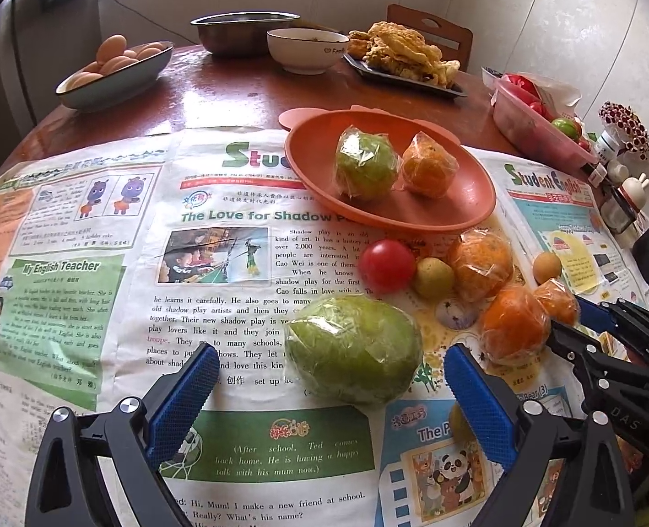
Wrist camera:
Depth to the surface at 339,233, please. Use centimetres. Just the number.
16.2

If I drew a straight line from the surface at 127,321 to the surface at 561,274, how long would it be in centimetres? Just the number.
31.2

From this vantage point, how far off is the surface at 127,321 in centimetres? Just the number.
11.3

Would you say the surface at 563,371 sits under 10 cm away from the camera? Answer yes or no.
no

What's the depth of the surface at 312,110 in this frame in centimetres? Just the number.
20.0

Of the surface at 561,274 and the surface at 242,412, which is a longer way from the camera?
surface at 561,274

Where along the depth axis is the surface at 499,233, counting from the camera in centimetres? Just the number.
19.1

